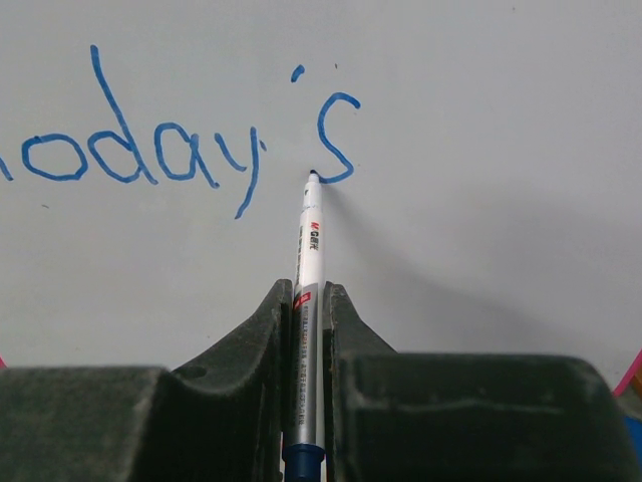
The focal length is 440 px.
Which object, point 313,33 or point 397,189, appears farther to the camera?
point 397,189

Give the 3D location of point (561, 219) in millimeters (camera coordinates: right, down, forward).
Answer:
(124, -11, 221)

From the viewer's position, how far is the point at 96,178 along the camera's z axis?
205 millimetres

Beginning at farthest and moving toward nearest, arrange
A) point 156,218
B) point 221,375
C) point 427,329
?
point 427,329, point 156,218, point 221,375

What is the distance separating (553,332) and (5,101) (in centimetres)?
31.5

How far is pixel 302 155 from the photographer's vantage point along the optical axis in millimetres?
199

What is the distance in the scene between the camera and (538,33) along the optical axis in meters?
0.171

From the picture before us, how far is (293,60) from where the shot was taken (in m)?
0.176

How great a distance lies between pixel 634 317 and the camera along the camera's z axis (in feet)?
0.869

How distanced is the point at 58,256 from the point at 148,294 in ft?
0.162

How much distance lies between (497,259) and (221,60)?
0.170 meters

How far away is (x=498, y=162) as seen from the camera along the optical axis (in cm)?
20.2

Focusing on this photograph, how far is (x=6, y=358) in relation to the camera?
270 millimetres

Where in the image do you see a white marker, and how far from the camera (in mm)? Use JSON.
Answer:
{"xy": [310, 241], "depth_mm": 156}

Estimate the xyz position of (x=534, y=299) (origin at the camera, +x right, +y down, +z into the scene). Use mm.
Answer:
(126, 35, 253)

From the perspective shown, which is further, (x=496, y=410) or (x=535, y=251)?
(x=535, y=251)

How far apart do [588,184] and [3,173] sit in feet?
0.917

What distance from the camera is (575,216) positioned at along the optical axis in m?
0.220
